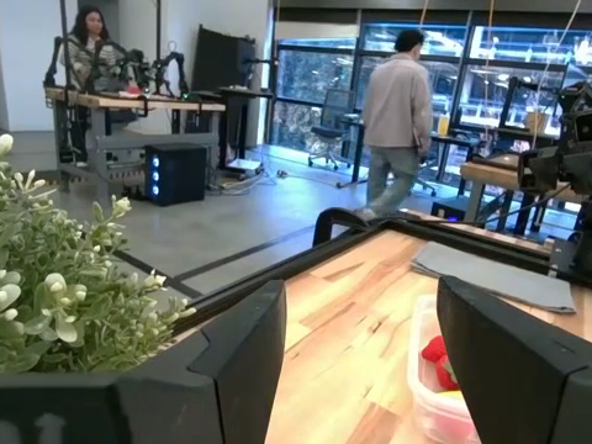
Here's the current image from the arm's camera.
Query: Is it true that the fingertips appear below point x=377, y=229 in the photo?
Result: yes
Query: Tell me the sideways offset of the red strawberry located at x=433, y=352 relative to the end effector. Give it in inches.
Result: right 3.9 in
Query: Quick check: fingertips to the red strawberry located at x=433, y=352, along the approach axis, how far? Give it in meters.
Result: approx. 0.236 m
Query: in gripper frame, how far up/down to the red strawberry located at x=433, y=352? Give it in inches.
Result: down 7.8 in
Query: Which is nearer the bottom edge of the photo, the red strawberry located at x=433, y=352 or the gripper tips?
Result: the red strawberry located at x=433, y=352
